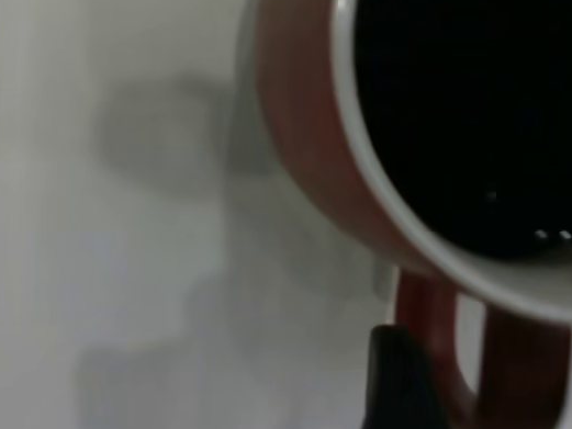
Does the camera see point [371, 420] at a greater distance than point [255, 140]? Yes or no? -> no
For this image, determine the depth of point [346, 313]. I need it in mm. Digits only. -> 200
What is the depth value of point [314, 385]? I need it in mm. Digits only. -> 203
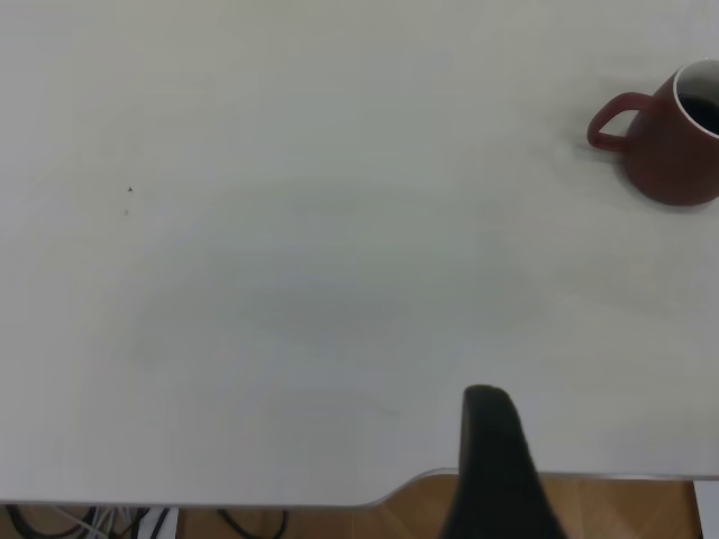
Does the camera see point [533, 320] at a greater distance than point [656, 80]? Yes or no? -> no
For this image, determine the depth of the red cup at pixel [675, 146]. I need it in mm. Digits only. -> 514
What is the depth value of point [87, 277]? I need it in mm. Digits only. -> 501
